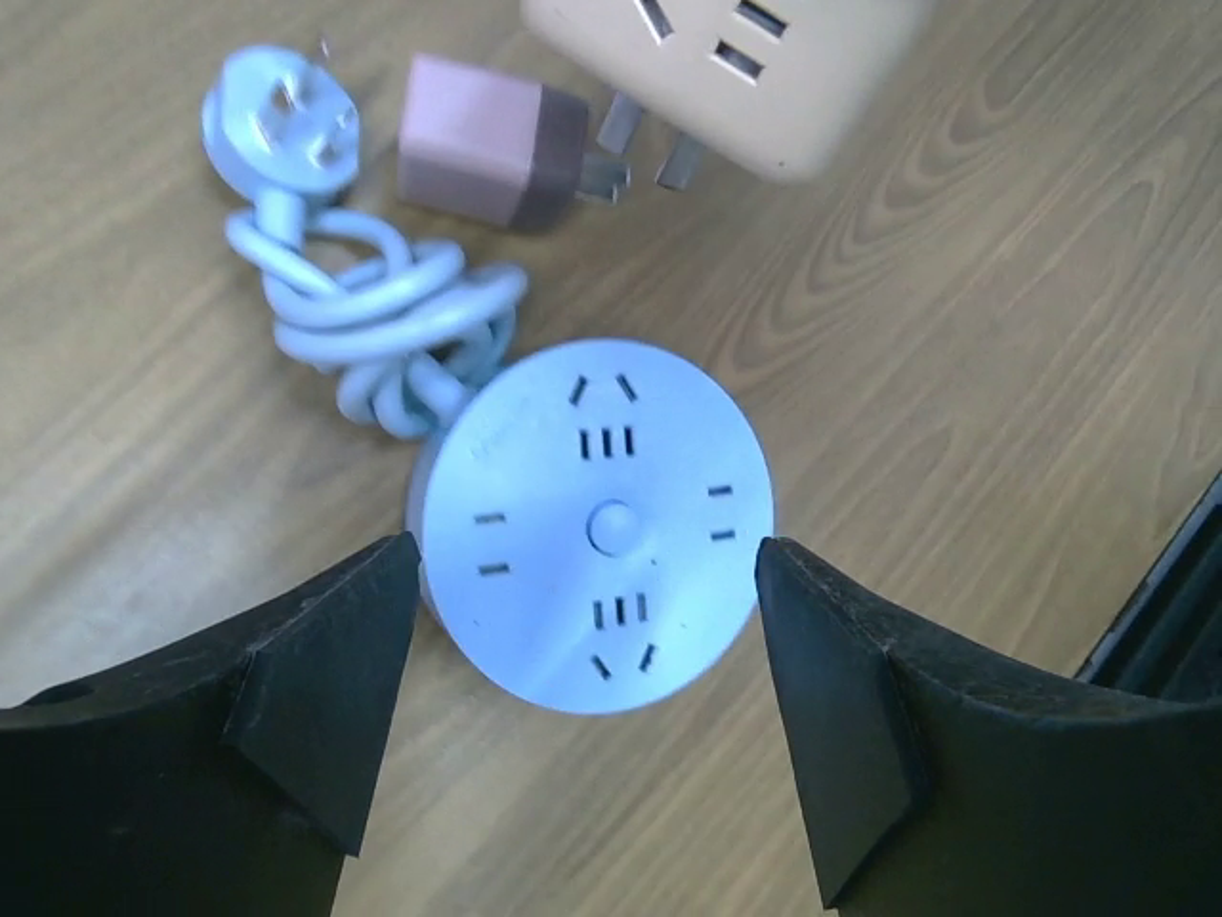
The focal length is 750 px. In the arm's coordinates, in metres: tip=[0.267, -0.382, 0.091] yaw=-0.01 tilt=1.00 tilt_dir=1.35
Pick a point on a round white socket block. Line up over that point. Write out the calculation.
Round white socket block: at (592, 505)
Spot straight below the gripper: (515, 543)
Offset right in the picture ≈ 0.009 m
Offset up in the picture ≈ 0.010 m
Picture right, in the arm's axes = (cos(yaw), sin(yaw)) = (cos(-0.01), sin(-0.01)) = (1.000, -0.010)
Picture up, in the arm's axes = (-sin(yaw), cos(yaw)) = (0.010, 1.000)
Move = offset right × picture right + offset up × picture up = 0.009 × (1.000, -0.010) + 0.010 × (0.010, 1.000) = (0.009, 0.010) m
New position = tip + move = (0.267, -0.382) + (0.009, 0.010) = (0.276, -0.372) m
Distance to move = √(0.009² + 0.010²) = 0.013 m
Lined up already (within 0.02 m)? 0.013 < 0.02, so yes
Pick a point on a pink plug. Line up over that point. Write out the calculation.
Pink plug: at (493, 153)
Spot straight below the gripper: (515, 543)
Offset right in the picture ≈ -0.015 m
Offset up in the picture ≈ 0.096 m
Picture right, in the arm's axes = (cos(yaw), sin(yaw)) = (cos(-0.01), sin(-0.01)) = (1.000, -0.010)
Picture up, in the arm's axes = (-sin(yaw), cos(yaw)) = (0.010, 1.000)
Move = offset right × picture right + offset up × picture up = -0.015 × (1.000, -0.010) + 0.096 × (0.010, 1.000) = (-0.014, 0.096) m
New position = tip + move = (0.267, -0.382) + (-0.014, 0.096) = (0.253, -0.286) m
Distance to move = √((-0.014)² + 0.096²) = 0.097 m
Lined up already (within 0.02 m)? 0.097 ≥ 0.02, so no
